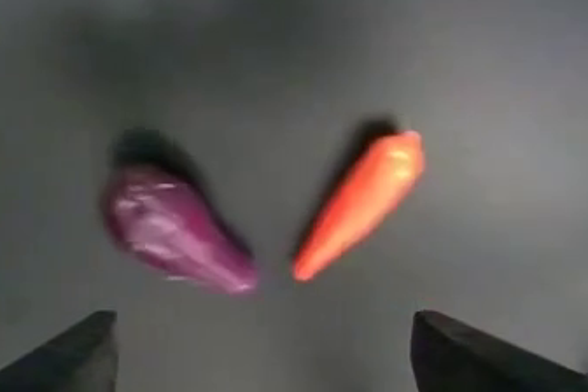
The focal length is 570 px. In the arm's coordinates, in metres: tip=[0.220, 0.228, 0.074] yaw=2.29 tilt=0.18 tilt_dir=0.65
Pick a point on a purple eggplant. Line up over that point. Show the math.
Purple eggplant: pixel (161, 221)
Where the gripper would land: (263, 173)
Gap right in the picture ≈ -0.029 m
Gap up in the picture ≈ -0.003 m
Picture right, in the arm's axes = (cos(yaw), sin(yaw)) = (cos(2.29), sin(2.29)) = (-0.659, 0.752)
Picture up, in the arm's axes = (-sin(yaw), cos(yaw)) = (-0.752, -0.659)
Move = gap right × picture right + gap up × picture up = -0.029 × (-0.659, 0.752) + (-0.003) × (-0.752, -0.659) = (0.021, -0.020) m
Goal = tip + move = (0.220, 0.228) + (0.021, -0.020) = (0.241, 0.208) m
Distance to move = √(0.021² + (-0.020)²) = 0.029 m
Lined up already (within 0.02 m)? 0.029 ≥ 0.02, so no
